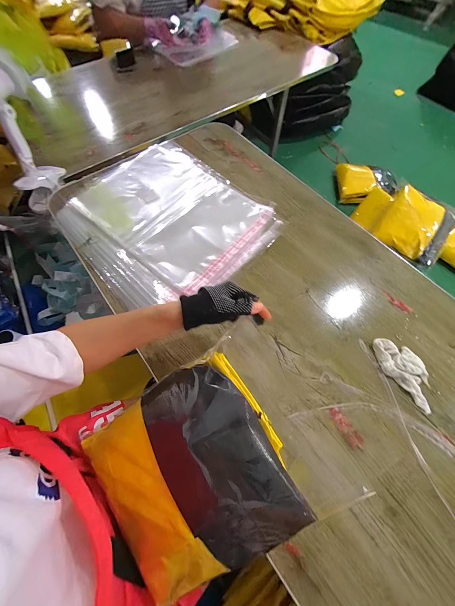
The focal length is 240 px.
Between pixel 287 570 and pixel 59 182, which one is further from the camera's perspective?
pixel 59 182

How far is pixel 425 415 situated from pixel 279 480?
12.43 inches

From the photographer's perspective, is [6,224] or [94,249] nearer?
[94,249]

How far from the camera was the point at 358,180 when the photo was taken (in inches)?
48.94

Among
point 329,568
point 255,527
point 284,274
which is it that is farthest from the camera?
point 284,274

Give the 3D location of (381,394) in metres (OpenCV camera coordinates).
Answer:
(0.278, 0.166, 0.432)

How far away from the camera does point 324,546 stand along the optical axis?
1.138ft

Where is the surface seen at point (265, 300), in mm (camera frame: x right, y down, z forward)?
(81, -6, 510)

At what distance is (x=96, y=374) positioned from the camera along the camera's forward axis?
0.87m

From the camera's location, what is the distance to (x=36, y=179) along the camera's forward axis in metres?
0.63

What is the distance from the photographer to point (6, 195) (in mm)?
1132

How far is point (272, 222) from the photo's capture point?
579mm

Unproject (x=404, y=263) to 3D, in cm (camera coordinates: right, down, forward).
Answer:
(40.5, -9.0, 54.7)

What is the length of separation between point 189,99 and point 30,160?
0.62 meters

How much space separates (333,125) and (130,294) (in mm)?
1707

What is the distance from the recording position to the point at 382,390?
43.5 centimetres

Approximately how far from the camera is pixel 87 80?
93.8 cm

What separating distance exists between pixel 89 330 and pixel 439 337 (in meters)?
0.64

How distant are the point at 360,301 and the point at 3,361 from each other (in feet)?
1.94

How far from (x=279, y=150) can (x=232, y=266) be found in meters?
1.28

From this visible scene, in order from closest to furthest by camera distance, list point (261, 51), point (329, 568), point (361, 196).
point (329, 568)
point (261, 51)
point (361, 196)

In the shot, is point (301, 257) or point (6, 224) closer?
point (301, 257)

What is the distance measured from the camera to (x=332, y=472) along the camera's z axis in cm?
36.5
